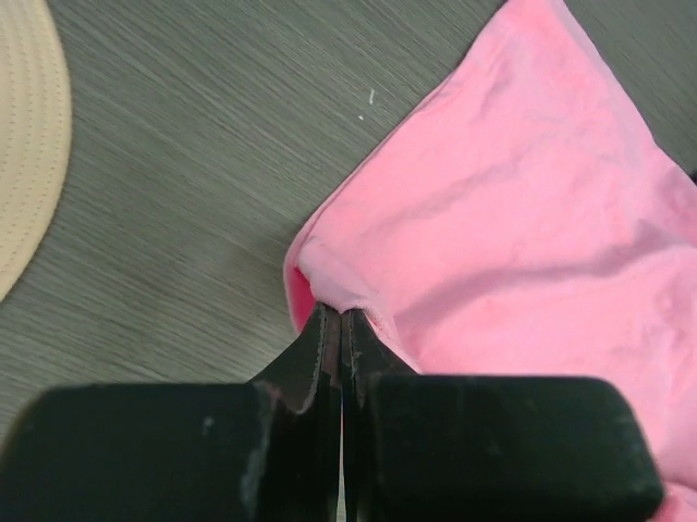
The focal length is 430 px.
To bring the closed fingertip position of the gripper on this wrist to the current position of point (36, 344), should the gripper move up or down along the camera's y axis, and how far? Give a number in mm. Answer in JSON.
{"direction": "down", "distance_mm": 20}

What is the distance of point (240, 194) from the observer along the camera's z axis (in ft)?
0.805

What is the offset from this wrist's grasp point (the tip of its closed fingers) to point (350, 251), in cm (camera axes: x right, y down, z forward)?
(0.4, -2.6, 12.3)

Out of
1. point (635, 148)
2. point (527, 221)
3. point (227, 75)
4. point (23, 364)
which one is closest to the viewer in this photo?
point (23, 364)

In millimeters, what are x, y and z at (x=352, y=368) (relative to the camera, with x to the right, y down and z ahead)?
(1, 22, 89)

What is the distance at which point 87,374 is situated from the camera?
0.210m

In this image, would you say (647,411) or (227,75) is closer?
(227,75)

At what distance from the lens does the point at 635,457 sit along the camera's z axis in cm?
3.1

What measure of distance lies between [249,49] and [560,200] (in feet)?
0.859

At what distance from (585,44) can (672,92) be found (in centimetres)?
13.2

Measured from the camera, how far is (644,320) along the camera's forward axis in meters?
0.376

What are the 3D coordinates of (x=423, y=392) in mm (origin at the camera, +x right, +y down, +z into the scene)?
(6, 10, 34)

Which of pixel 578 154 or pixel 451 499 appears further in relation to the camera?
pixel 578 154

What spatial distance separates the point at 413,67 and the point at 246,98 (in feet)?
0.403

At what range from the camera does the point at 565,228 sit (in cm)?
34.9

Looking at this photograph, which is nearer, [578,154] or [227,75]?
[227,75]

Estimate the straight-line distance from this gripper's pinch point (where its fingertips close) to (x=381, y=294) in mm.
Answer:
131

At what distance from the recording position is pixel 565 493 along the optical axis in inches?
1.16

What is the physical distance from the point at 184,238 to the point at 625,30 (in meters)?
0.442

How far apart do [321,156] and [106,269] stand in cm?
13.7

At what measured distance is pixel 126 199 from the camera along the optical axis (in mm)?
221

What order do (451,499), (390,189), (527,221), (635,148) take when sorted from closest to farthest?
(451,499) < (390,189) < (527,221) < (635,148)

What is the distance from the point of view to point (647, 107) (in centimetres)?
40.7

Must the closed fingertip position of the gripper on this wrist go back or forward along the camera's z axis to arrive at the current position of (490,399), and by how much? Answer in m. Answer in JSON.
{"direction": "back", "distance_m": 0.116}

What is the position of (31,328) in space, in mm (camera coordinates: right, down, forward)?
(-152, 31, 202)

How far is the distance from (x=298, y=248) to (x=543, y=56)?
269 mm

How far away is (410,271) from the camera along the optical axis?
28.8 centimetres
